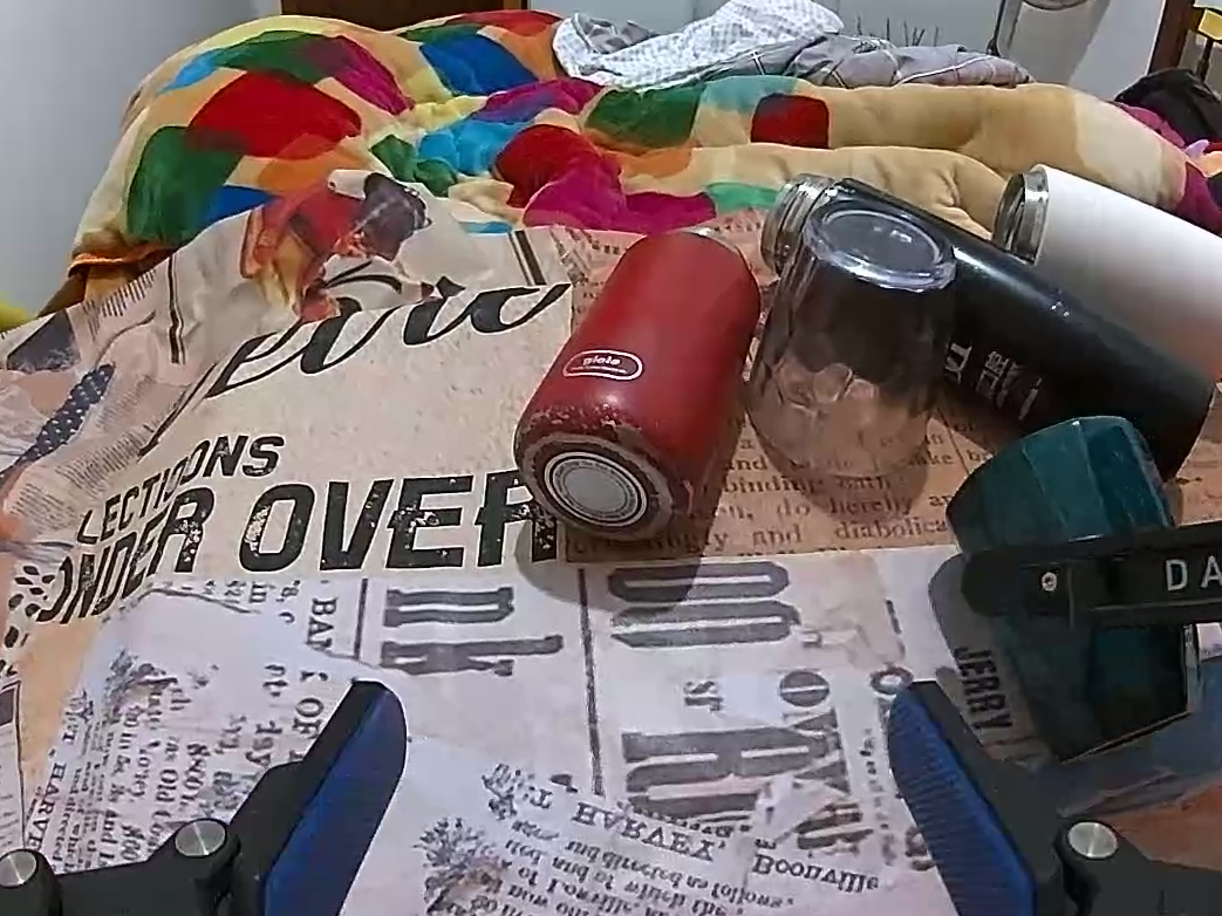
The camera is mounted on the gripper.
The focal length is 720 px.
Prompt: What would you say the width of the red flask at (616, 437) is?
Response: Somewhere near 5.7 cm.

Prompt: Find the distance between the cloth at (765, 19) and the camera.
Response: The camera is 83.4 cm from the cloth at (765, 19).

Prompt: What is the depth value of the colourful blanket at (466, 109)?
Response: Depth: 76.2 cm.

